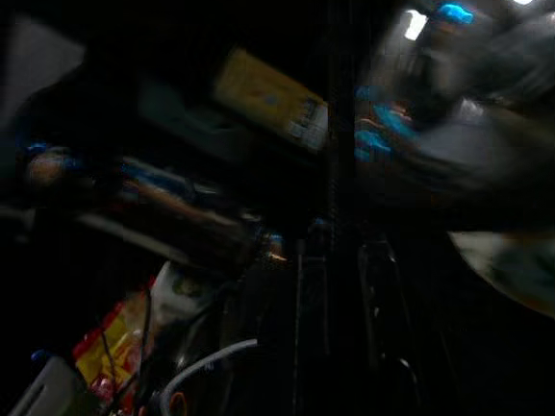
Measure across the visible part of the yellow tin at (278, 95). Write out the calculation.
True size ≈ 6.6 cm
Edges: (261, 125), (289, 77)
Size in the image = √((289 − 261)² + (125 − 77)²) = 56 px
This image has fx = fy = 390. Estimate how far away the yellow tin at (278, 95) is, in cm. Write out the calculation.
Distance from the camera = focal length × true size / size in the image = 390 × 6.6 / 56 = 46.0 cm
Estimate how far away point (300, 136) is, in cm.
46.4
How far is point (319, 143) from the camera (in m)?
0.467
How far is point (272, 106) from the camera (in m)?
0.457
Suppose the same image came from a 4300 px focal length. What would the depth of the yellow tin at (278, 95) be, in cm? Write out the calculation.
Distance from the camera = focal length × true size / size in the image = 4300 × 6.6 / 56 = 506.8 cm
